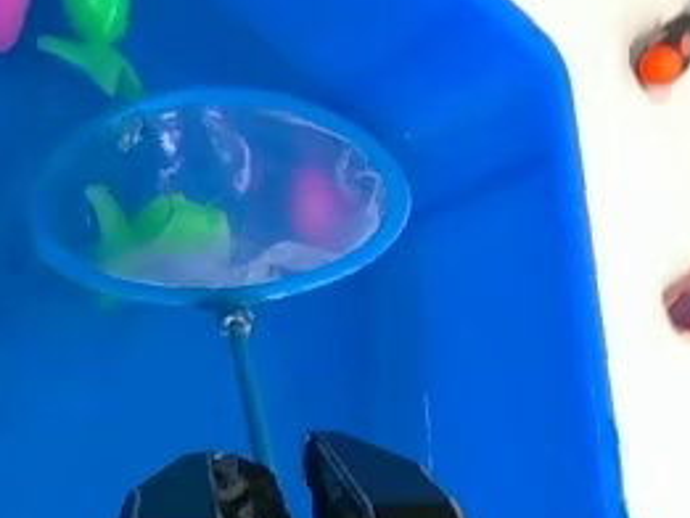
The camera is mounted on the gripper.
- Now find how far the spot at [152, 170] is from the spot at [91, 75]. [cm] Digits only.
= 3.9
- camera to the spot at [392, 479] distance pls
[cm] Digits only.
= 7.7
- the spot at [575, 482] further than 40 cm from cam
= No
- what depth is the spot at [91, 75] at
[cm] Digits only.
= 24.0
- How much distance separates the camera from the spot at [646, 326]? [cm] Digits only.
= 48.6
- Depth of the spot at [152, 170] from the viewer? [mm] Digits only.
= 215
